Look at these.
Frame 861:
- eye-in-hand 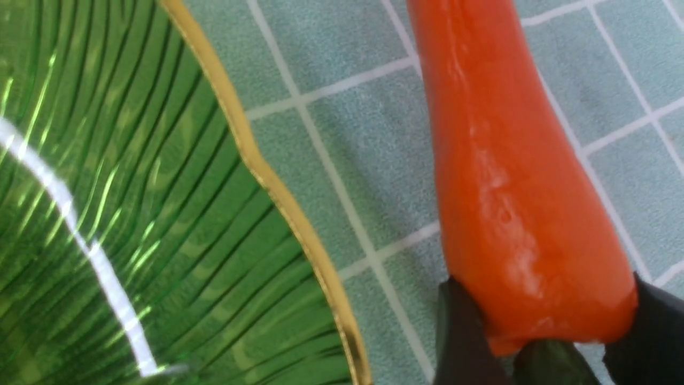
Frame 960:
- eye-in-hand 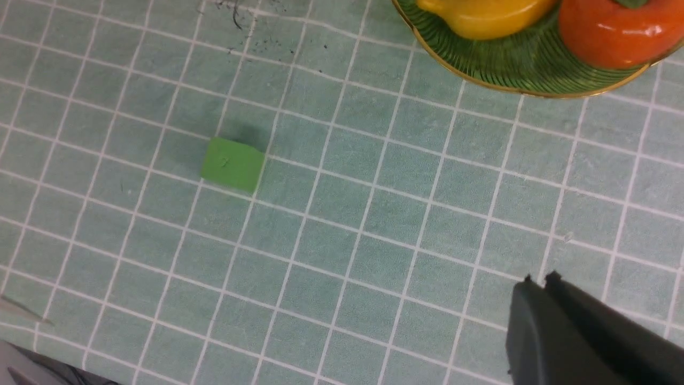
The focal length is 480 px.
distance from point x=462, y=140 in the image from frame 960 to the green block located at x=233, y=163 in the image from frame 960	0.19 metres
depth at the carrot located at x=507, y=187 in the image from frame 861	0.10 metres
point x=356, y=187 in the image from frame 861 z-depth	0.16 metres
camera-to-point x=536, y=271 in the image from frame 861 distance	0.10 metres
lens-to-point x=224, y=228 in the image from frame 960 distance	0.41 metres
